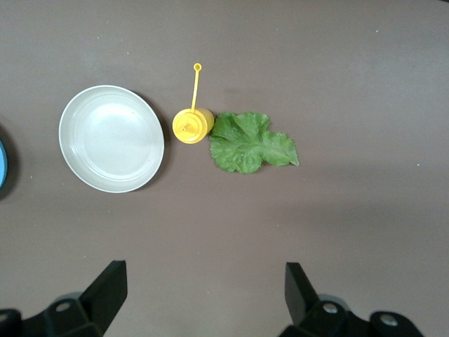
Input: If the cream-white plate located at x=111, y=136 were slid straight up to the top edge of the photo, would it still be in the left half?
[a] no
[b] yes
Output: [b] yes
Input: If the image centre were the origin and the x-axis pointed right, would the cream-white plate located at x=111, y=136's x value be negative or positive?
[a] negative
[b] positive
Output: [a] negative
